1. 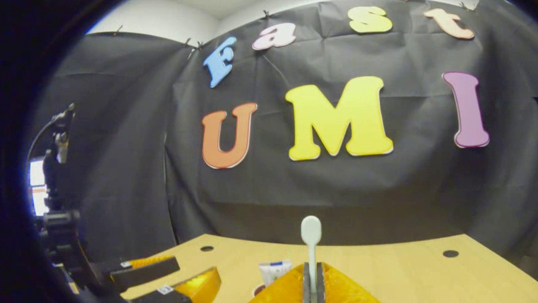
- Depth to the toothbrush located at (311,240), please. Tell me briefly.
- Approximately 0.124 meters.
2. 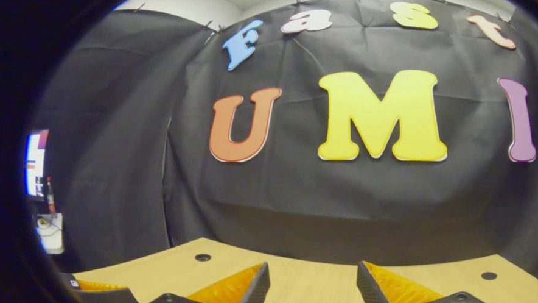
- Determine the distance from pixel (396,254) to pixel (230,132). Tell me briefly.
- Somewhere around 0.765 meters.
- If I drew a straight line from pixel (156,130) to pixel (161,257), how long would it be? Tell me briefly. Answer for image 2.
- 0.666 meters or so.
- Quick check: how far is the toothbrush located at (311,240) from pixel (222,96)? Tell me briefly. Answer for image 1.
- Close to 1.009 meters.
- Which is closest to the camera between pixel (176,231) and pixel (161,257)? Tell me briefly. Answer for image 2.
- Pixel (161,257), it seems.
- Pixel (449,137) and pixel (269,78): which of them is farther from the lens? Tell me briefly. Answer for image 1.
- It's pixel (269,78).
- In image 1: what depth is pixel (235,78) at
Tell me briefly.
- 0.981 meters or so.
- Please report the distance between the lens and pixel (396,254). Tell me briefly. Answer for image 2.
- That's 0.378 meters.
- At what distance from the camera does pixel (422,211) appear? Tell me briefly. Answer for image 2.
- It's roughly 0.364 meters from the lens.
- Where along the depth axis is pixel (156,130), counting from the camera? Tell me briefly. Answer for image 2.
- Looks like 0.879 meters.
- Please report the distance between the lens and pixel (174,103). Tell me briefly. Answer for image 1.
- Approximately 1.136 meters.
